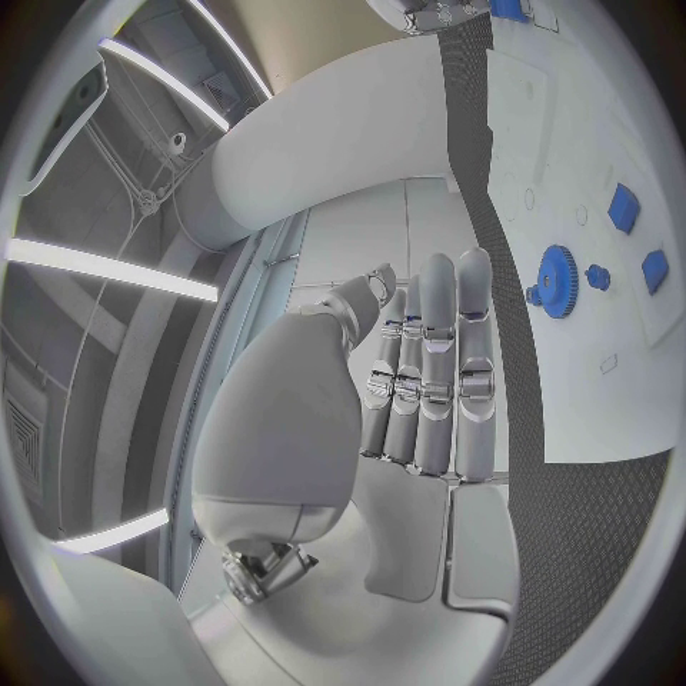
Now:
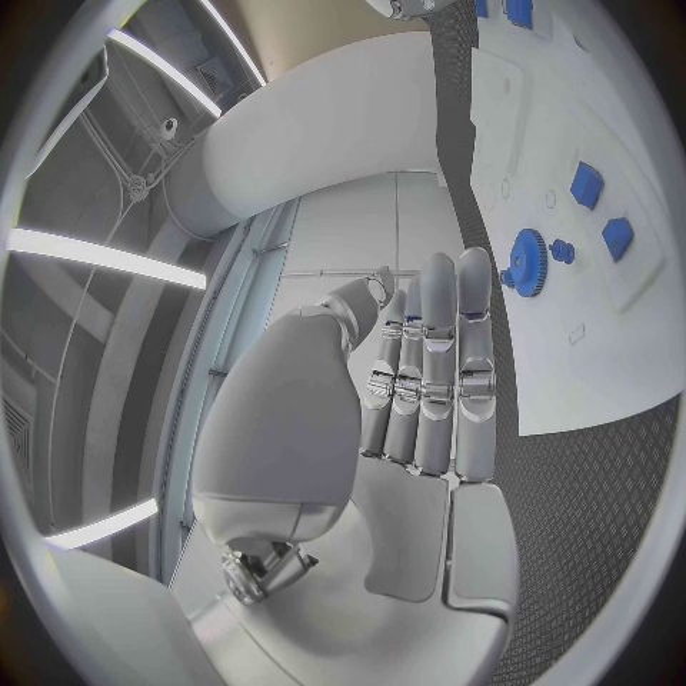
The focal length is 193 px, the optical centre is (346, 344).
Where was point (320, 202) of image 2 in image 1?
[330, 212]
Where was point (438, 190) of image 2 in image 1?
[450, 197]
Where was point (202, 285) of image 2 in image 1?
[214, 297]
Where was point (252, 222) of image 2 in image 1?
[262, 234]
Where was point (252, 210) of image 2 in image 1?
[262, 223]
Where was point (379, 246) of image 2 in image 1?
[391, 255]
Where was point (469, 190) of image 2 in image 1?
[486, 198]
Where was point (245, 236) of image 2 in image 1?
[256, 248]
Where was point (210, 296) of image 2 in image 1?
[222, 309]
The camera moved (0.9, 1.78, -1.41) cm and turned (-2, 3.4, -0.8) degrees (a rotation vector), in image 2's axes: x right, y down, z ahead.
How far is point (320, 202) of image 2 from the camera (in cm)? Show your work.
Match in image 1: (330, 212)
Lens distortion: too large to triangulate
Depth by eye ≈ 153.1 cm
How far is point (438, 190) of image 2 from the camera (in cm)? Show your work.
Match in image 1: (450, 197)
Lens distortion: too large to triangulate
Depth by eye ≈ 126.2 cm
